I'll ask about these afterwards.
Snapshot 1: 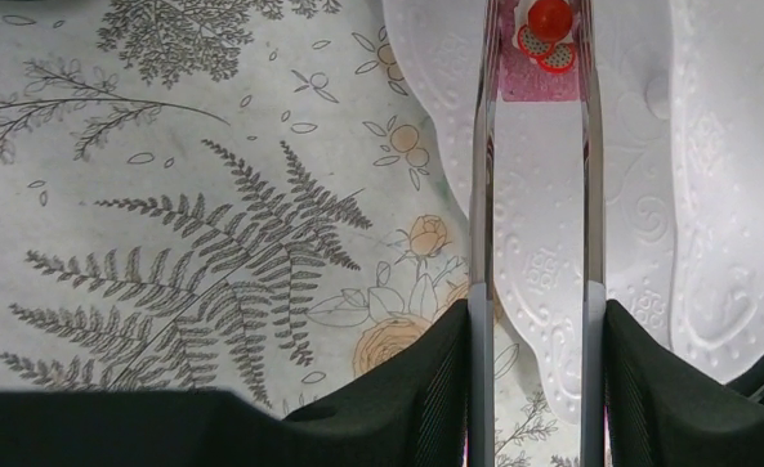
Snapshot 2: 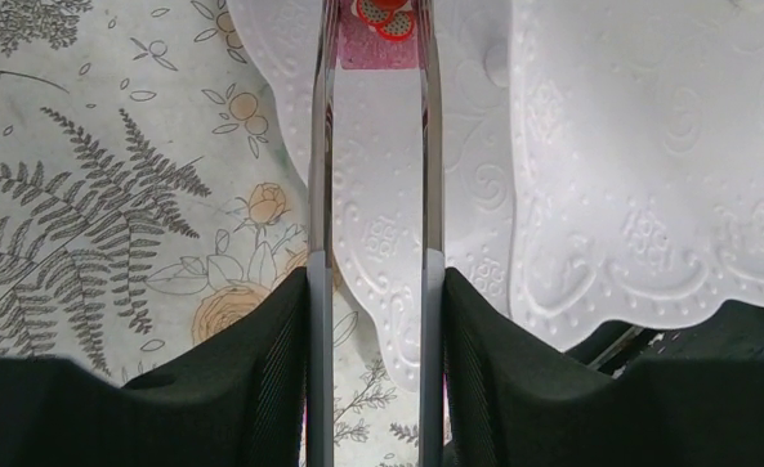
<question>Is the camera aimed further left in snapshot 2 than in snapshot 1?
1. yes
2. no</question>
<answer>2</answer>
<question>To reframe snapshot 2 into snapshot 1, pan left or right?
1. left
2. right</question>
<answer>1</answer>
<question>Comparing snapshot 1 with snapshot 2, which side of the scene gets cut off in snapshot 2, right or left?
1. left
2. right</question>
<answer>1</answer>
